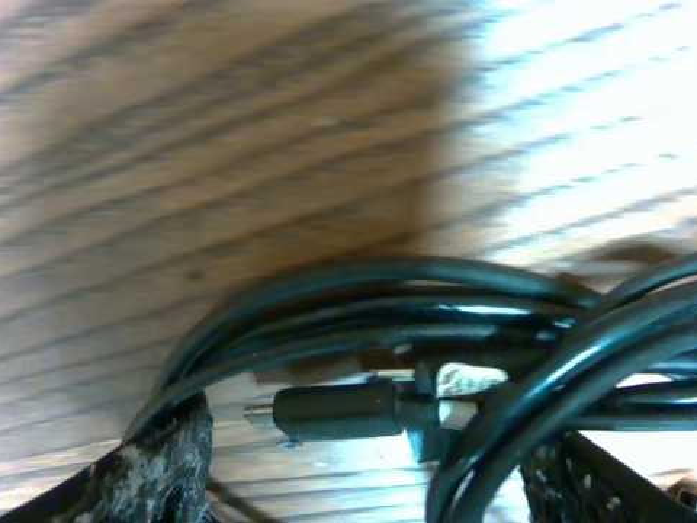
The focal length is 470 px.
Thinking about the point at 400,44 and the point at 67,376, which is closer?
the point at 400,44

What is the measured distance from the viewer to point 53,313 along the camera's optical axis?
89 mm

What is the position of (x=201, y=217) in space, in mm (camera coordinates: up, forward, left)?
(7, 81, 25)

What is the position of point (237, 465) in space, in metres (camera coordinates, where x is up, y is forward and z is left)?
(-0.044, 0.103, 0.024)

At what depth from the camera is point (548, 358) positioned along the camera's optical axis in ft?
0.261

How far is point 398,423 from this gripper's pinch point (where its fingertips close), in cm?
1.5

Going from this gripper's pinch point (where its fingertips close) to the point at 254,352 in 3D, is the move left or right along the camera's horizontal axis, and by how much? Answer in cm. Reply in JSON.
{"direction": "left", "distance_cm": 2.1}

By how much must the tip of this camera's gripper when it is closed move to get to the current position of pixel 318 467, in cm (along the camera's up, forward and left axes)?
(-1.0, 0.7, 1.0)

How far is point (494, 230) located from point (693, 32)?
0.133ft

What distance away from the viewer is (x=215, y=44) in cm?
7.0

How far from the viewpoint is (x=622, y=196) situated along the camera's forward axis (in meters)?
0.077

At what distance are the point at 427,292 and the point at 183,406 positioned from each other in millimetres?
50

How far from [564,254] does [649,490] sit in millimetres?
38

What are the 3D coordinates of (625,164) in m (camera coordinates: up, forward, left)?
(0.016, 0.074, -0.045)

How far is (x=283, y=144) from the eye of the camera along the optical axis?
76 mm

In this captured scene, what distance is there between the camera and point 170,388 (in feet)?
0.293

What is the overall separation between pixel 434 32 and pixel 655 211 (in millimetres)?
48

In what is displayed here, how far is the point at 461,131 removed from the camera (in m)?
0.074

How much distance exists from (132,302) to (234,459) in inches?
1.60

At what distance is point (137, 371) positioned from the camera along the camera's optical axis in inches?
3.69

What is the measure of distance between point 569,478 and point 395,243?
0.153 ft

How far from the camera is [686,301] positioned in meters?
0.075
